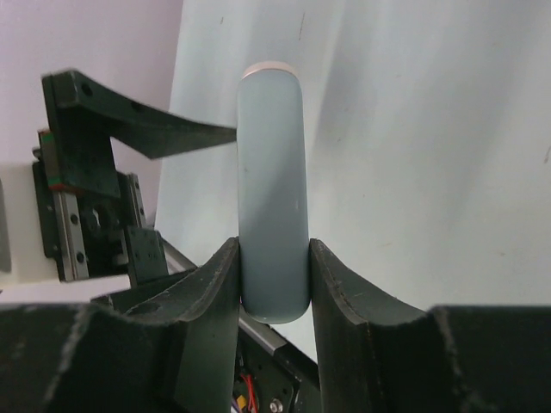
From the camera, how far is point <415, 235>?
~260 millimetres.
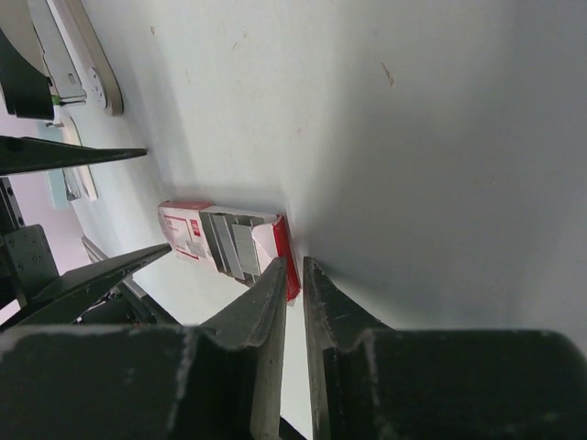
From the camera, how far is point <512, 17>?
~65 millimetres.
